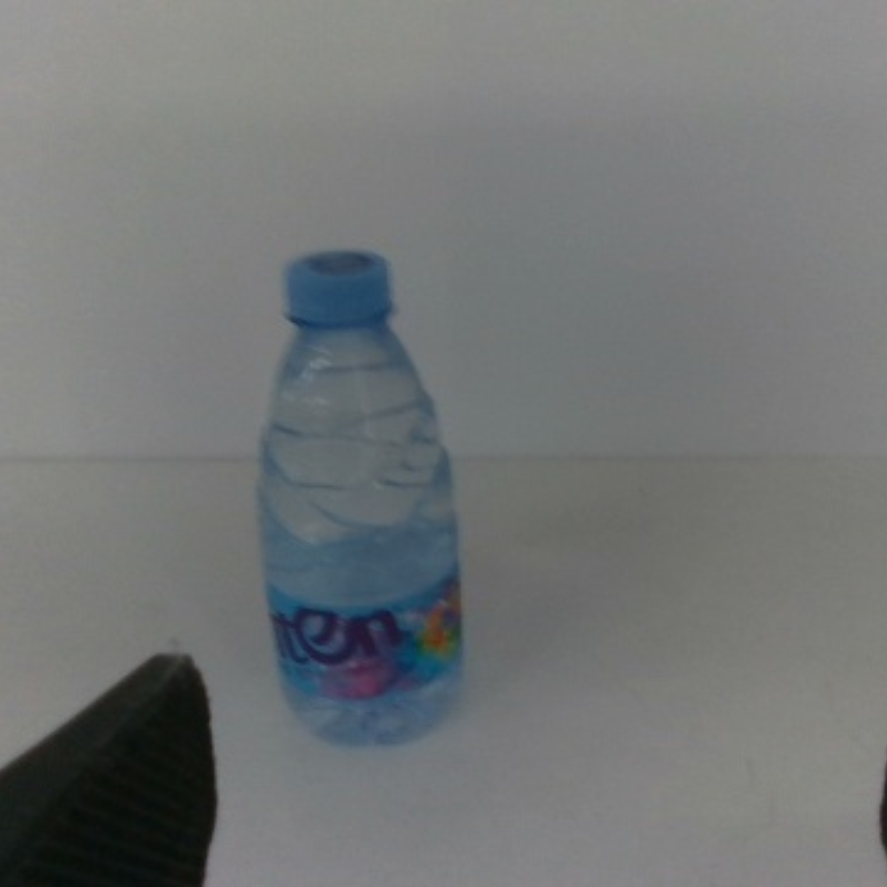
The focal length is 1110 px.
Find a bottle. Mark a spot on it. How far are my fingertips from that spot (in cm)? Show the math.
Where the fingertips would meet: at (543, 750), depth ~ 11.9 cm
Bottle: at (360, 503), depth ~ 34.4 cm
Ahead = object depth - fingertip depth = 34.4 - 11.9 = 22.5 cm
Right of the fingertips ~ -4.3 cm
Down from the fingertips ~ -1.5 cm
Total distance = sqrt(ahead**2 + right**2 + down**2) = sqrt(22.5**2 + (-4.3)**2 + (-1.5)**2) = 23.0 cm
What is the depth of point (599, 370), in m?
0.555
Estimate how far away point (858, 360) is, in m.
0.544
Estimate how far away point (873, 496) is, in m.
0.537
